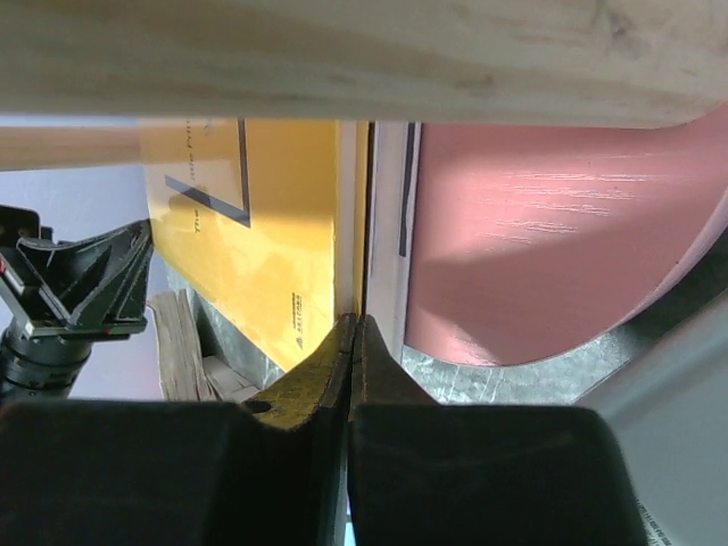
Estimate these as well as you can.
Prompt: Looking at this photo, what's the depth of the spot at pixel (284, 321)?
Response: About 6.6 in from the camera.

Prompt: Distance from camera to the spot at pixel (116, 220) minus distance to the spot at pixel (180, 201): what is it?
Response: Just about 15.7 in.

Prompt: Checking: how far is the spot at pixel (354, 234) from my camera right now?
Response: Maybe 5.3 in.

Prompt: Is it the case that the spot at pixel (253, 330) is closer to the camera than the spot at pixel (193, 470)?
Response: nope

